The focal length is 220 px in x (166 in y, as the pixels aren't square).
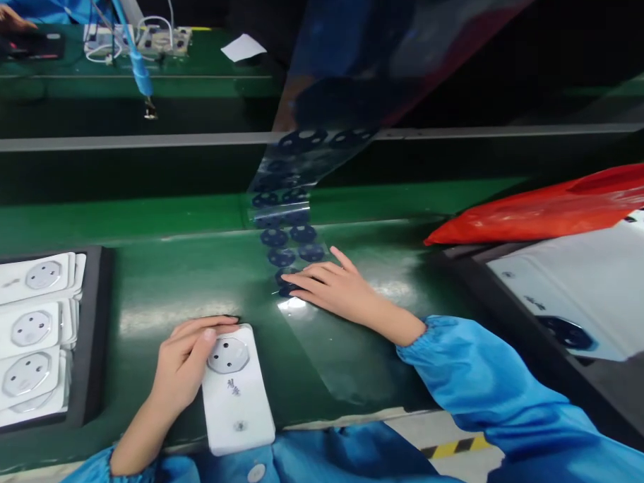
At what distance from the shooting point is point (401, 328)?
1.097 feet

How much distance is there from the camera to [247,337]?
28.6cm

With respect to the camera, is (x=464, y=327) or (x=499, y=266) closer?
(x=464, y=327)

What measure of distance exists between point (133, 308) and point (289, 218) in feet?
1.082

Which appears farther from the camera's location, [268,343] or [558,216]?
[558,216]

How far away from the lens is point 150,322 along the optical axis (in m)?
0.282

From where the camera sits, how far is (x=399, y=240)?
0.497m

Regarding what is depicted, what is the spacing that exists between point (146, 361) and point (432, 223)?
60.2cm

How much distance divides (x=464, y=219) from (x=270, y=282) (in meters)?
0.317

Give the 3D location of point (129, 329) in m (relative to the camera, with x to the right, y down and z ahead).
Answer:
(-0.281, 0.173, 0.269)

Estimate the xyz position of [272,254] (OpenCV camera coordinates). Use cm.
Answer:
(-9.0, 3.0, 39.1)

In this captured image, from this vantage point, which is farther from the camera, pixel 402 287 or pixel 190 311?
pixel 402 287

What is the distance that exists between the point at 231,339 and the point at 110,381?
192 millimetres

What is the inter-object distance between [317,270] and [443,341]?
0.190 metres

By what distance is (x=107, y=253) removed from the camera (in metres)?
0.284

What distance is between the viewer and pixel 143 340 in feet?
0.888

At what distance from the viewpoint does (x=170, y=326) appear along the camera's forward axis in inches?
11.44

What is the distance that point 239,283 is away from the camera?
1.139 feet

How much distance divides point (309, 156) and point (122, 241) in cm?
35.6

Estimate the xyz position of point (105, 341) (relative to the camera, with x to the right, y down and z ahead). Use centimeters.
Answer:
(-30.0, 18.7, 24.7)

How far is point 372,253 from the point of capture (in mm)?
463
